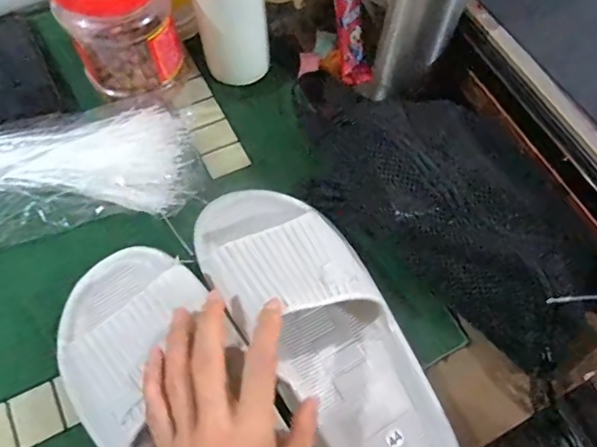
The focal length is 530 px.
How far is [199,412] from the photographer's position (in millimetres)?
324

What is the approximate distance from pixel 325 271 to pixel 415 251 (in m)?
0.097

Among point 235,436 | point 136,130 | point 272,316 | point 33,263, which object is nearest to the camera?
point 235,436

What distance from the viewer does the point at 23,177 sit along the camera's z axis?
1.592 feet

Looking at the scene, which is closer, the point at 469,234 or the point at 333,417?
the point at 333,417

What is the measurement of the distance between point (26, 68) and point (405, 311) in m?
0.444

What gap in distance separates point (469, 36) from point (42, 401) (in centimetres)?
45.5

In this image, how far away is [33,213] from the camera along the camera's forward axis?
0.477m

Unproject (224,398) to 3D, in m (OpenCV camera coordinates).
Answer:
(-0.044, 0.105, 0.327)

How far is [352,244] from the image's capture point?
463 millimetres

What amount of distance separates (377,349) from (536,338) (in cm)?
13.2

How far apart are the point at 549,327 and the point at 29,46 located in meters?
0.568

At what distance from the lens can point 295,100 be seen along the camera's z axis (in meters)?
0.535

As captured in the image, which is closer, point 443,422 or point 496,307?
point 443,422

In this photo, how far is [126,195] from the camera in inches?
18.42

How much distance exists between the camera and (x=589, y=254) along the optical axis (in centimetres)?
41.0

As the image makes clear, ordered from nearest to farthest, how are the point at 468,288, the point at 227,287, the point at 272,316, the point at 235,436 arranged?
the point at 235,436 < the point at 272,316 < the point at 227,287 < the point at 468,288

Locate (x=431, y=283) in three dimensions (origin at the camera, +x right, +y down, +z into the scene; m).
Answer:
(0.112, 0.051, 0.442)

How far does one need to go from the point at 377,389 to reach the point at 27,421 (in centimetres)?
25.3

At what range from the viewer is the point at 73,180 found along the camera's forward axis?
1.580ft

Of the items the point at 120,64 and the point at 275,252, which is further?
the point at 120,64

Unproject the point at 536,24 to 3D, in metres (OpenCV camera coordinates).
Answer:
(0.350, -0.294, 0.753)

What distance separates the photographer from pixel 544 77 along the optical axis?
1.370 ft
